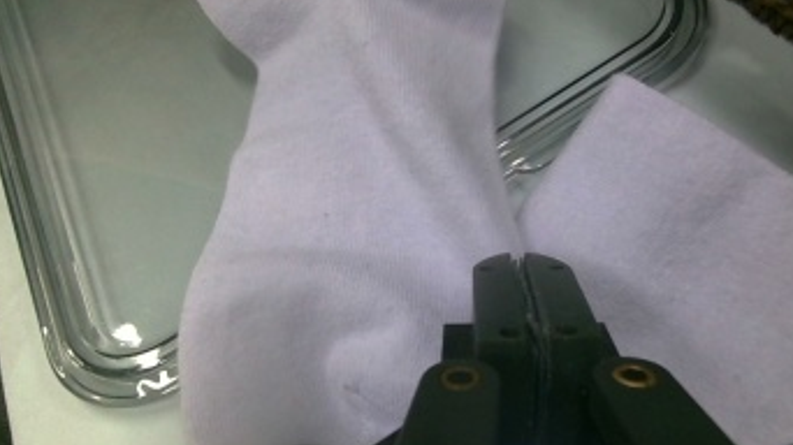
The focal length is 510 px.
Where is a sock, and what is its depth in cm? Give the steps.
Pixel: (365, 214)
Edge pixels: (212, 237), (518, 237)
Span in pixels = 518 - 212 = 306 px
True span ≈ 6.9 cm
Distance from the camera = focal length * true span / span in pixels = 510 * 6.9 / 306 = 11.5 cm
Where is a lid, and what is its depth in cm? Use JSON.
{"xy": [119, 93], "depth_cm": 16.8}
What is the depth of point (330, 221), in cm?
11.1
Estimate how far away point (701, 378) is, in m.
0.087
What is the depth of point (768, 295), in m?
0.089
